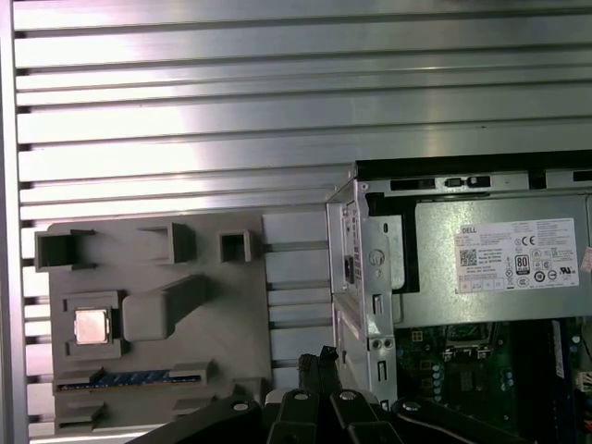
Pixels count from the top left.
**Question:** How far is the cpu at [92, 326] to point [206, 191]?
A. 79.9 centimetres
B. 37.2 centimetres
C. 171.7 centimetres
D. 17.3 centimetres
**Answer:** D.

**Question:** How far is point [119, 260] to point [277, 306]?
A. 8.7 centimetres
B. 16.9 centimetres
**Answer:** B.

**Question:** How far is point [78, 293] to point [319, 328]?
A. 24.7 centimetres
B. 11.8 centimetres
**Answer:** A.

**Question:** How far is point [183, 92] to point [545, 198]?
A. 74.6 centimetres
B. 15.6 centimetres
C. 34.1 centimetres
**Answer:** C.

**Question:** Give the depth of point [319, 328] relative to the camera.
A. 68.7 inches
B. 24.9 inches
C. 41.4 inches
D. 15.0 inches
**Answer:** D.

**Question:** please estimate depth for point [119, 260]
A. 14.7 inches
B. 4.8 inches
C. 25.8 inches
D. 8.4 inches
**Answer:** A.

